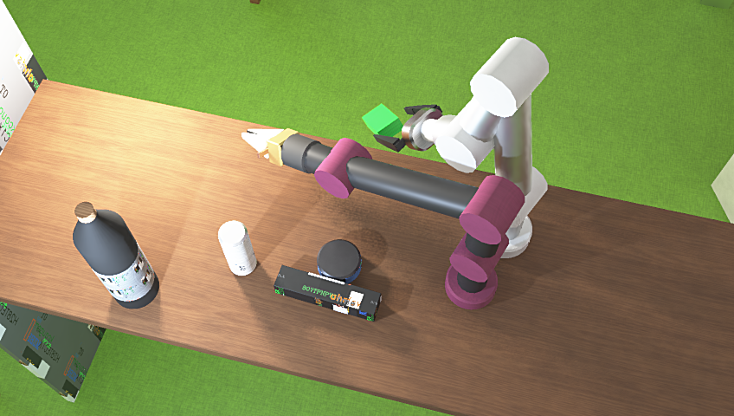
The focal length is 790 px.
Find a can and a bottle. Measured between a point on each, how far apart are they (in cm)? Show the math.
Can: pixel (237, 248), depth ≈ 142.6 cm
Bottle: pixel (114, 256), depth ≈ 131.6 cm
Gap across the image ≈ 18.6 cm
Depth gap = 142.6 - 131.6 = 11.0 cm
Straight-line distance = √(gap across the image² + depth gap²) = √(18.6² + 11.0²) = 21.6 cm
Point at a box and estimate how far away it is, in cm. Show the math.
Location: (327, 293)
Edge pixels: (276, 278), (378, 307)
Apparent span = √((378 - 276)² + (307 - 278)²) = 106 px
True span ≈ 19.9 cm
Distance from the camera = focal length · true span / apparent span = 790 · 19.9 / 106 = 148.3 cm
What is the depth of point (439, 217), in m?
1.589
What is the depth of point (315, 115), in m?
2.750
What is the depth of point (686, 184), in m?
2.601
